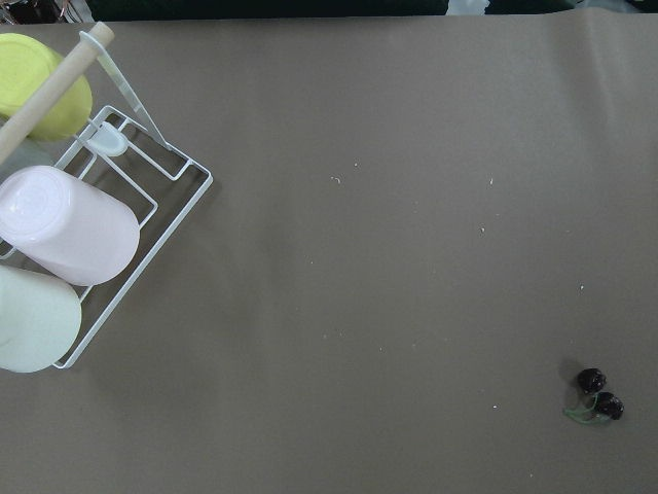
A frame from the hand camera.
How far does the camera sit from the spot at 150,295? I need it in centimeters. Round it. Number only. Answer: 46
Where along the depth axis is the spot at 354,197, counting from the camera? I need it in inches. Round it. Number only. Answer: 19
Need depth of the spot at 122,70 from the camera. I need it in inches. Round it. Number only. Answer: 20
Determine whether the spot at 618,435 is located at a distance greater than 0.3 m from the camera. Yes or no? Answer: Yes
